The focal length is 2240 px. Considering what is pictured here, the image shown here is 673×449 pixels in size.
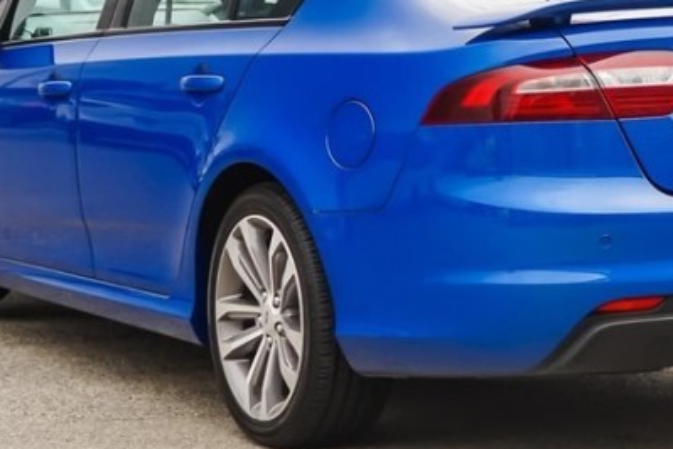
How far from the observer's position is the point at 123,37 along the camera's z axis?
666 centimetres

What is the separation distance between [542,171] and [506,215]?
5.1 inches

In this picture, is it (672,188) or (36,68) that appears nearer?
(672,188)

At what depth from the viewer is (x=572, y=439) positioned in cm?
597

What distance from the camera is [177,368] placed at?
7.23m

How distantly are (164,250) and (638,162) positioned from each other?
5.62 feet

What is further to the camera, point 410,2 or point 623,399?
point 623,399

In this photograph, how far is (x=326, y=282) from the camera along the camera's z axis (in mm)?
5549

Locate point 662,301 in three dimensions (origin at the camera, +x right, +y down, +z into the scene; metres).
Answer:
(0.74, 0.18, 5.08)

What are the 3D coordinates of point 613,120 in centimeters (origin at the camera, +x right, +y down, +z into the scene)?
(63, -23, 505)

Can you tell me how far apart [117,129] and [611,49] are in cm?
191

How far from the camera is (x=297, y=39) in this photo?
5.72 meters

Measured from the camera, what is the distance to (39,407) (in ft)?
21.5

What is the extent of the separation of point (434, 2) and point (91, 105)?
1625 millimetres

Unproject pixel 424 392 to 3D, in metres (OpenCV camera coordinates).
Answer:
(0.26, 0.50, 6.71)

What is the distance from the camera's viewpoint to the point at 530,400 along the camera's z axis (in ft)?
21.6

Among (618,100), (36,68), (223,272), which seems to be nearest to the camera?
(618,100)

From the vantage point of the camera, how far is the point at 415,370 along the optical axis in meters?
5.33

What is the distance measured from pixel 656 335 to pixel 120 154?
1987mm

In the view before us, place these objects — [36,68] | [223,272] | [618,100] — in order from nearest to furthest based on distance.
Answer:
[618,100] → [223,272] → [36,68]

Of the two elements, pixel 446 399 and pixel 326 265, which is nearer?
pixel 326 265

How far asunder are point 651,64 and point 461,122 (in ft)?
1.49

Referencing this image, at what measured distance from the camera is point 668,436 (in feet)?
19.6
